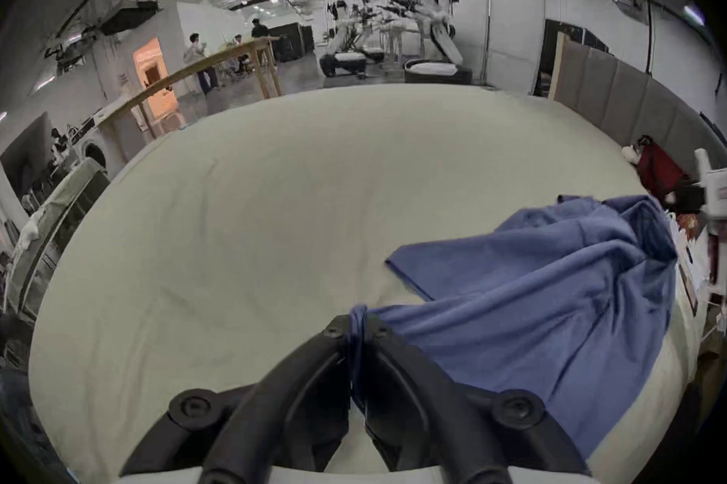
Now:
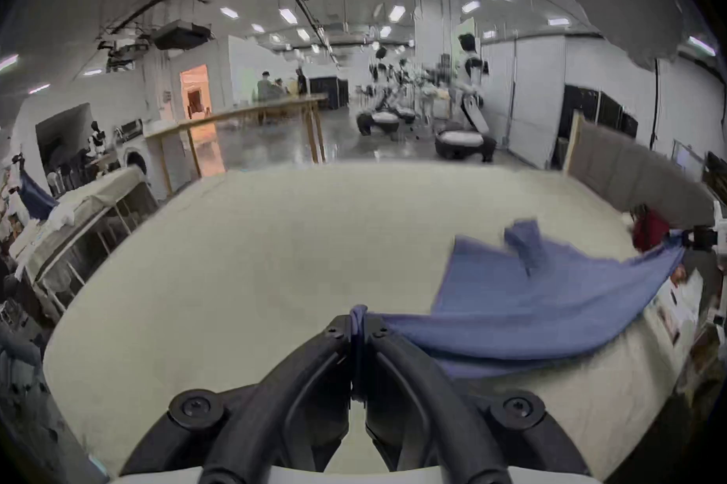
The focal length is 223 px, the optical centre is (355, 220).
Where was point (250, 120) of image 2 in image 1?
[210, 81]
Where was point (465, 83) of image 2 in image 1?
[432, 10]
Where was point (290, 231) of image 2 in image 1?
[197, 181]
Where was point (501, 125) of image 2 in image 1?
[477, 58]
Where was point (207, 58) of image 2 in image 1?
[158, 30]
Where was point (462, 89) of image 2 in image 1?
[430, 16]
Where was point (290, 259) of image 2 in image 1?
[185, 214]
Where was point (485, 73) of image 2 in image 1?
[454, 1]
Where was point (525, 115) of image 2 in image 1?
[502, 47]
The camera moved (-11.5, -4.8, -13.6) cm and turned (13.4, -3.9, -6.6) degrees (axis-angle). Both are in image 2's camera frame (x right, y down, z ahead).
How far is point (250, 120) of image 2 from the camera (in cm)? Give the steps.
In image 1: (210, 81)
Lens distortion: too large to triangulate
Estimated depth ~ 580.6 cm
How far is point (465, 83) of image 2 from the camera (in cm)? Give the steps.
In image 1: (432, 10)
Lens distortion: too large to triangulate
Estimated depth ~ 185.1 cm
